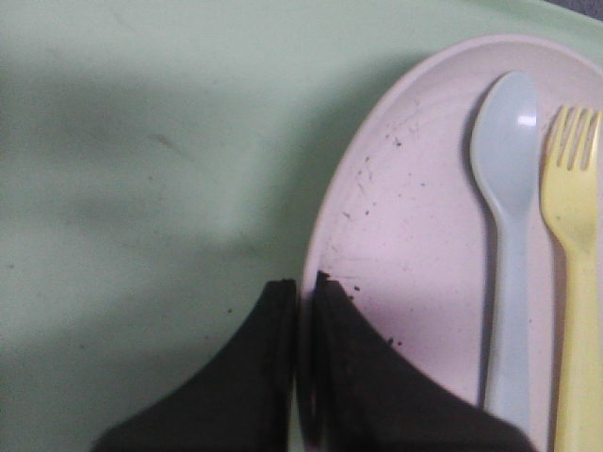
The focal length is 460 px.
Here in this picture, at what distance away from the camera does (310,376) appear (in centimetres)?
11.3

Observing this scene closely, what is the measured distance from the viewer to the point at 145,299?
5.22 inches

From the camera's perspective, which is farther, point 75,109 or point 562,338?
point 562,338

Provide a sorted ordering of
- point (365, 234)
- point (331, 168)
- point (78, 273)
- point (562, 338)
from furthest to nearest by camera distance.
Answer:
point (562, 338), point (331, 168), point (365, 234), point (78, 273)

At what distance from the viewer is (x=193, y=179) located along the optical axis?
0.479ft

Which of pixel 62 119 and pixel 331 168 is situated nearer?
pixel 62 119

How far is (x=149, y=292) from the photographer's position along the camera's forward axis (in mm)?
133

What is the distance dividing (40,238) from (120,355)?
38 mm

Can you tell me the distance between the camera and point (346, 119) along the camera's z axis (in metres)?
0.18

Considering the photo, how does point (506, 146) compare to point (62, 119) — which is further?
point (506, 146)

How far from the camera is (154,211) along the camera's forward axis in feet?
0.45

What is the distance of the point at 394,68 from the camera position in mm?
194

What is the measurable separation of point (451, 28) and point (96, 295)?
0.600ft

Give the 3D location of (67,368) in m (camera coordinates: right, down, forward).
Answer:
(-0.061, 0.042, 0.121)

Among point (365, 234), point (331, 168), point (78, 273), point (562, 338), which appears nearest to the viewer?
point (78, 273)

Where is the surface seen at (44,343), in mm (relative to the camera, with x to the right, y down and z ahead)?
(-66, 35, 119)

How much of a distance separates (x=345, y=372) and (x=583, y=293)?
0.507ft

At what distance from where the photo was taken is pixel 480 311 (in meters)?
0.17

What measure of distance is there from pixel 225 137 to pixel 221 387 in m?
0.10

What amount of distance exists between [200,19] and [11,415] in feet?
0.42

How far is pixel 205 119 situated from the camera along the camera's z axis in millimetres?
152

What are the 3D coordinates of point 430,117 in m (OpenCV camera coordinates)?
(0.046, -0.031, 0.165)
